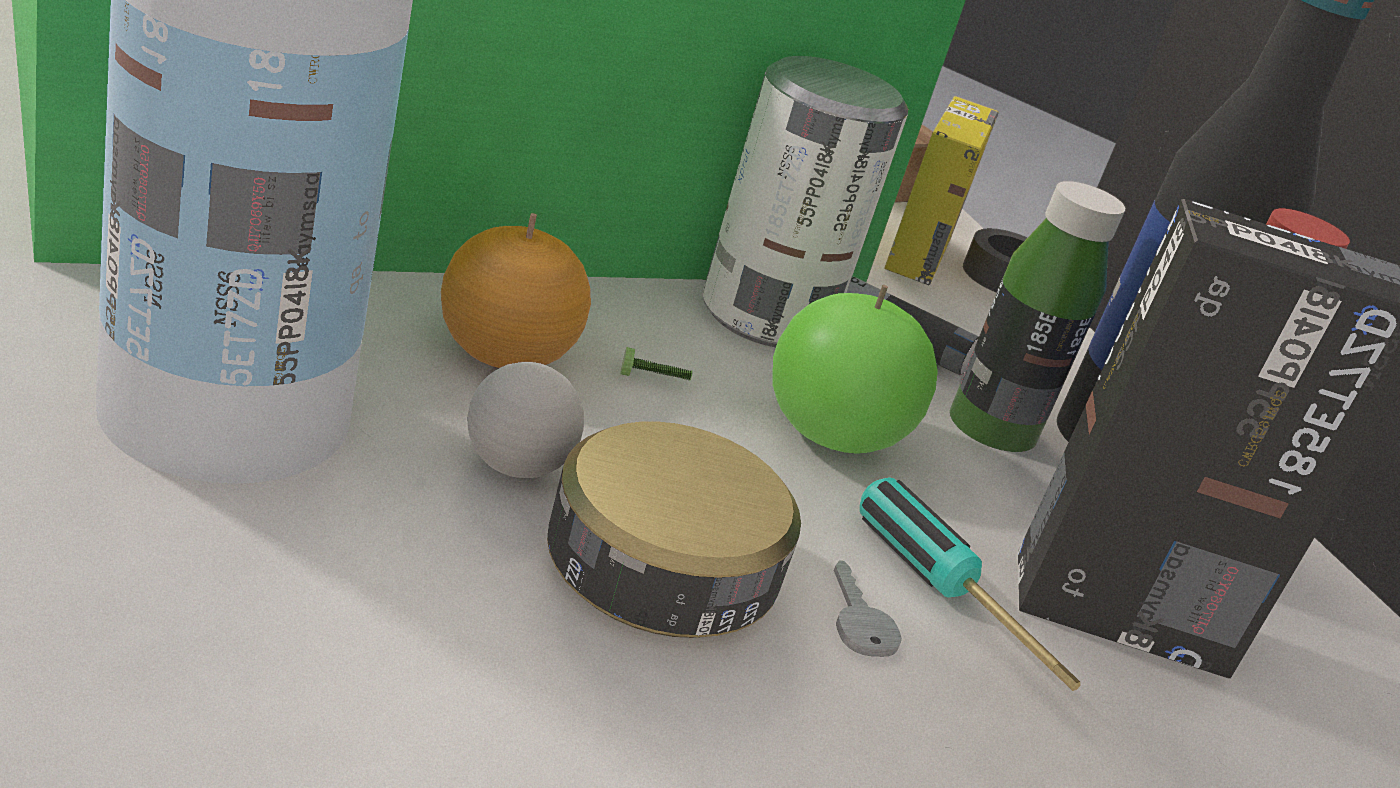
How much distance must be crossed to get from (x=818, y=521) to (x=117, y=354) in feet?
0.856

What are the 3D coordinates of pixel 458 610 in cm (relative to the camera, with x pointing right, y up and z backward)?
(-7.8, -7.0, -45.8)

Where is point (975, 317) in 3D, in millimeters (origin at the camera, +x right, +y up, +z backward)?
(146, 41, -751)

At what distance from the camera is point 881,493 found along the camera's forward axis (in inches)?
21.56

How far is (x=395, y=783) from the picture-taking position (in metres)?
0.393

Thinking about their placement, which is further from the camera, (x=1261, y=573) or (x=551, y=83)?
(x=551, y=83)

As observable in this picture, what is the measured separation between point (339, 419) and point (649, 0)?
0.233 meters

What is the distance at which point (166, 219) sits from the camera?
0.433 meters

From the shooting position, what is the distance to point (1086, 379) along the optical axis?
649 mm

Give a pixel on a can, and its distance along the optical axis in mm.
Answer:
(802, 193), 622 mm

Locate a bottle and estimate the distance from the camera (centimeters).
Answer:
(1038, 321), 60.4 centimeters

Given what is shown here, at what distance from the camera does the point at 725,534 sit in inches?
18.49

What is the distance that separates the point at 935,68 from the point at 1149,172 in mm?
575

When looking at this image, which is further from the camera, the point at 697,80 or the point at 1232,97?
the point at 697,80

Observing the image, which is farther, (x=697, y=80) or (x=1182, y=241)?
(x=697, y=80)

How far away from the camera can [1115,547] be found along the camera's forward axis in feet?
1.687

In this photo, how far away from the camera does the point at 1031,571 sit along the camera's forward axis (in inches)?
21.06

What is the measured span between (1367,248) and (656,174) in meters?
0.600

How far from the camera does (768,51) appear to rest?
0.647m
